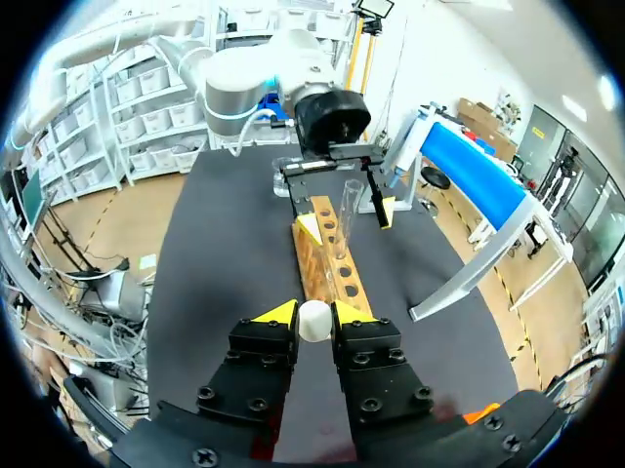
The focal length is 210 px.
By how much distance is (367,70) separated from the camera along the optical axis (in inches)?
59.48

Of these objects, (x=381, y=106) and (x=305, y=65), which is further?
(x=381, y=106)

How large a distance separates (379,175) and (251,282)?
27.3 cm

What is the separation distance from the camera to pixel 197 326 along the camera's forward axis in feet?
0.887

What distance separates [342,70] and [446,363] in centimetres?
234.3

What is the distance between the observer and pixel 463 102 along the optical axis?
6.769 ft

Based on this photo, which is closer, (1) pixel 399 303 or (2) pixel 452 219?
(1) pixel 399 303

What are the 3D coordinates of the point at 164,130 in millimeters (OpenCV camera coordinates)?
(-1448, -926, 1401)

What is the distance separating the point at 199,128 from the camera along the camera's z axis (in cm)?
150.6

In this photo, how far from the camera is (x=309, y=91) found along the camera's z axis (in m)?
0.230

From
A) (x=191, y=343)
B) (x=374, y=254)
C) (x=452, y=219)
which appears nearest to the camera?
(x=191, y=343)

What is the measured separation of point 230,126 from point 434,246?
513 mm

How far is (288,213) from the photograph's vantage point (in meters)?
0.475

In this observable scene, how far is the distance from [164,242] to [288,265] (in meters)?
0.291

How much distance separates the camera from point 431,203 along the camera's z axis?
1.896 meters

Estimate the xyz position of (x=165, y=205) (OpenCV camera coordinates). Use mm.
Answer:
(-1375, -201, 1503)

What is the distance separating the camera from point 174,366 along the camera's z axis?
0.211 metres

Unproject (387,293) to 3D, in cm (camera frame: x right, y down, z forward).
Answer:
(13.1, 12.4, 35.2)

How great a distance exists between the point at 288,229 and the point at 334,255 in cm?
17.0

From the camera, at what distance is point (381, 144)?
8.295 feet

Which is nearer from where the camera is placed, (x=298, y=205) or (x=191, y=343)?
(x=298, y=205)

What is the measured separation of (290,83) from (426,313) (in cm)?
41.8

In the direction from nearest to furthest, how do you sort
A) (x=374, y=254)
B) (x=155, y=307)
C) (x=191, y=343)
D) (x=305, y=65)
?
(x=305, y=65), (x=191, y=343), (x=155, y=307), (x=374, y=254)
